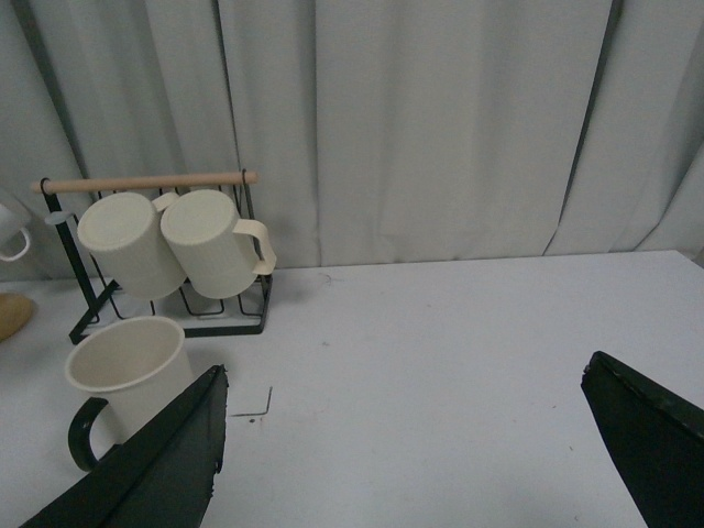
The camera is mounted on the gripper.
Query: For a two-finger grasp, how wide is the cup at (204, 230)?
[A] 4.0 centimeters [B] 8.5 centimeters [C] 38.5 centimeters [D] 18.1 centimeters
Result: B
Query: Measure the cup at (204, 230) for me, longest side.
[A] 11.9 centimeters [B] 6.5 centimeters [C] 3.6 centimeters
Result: A
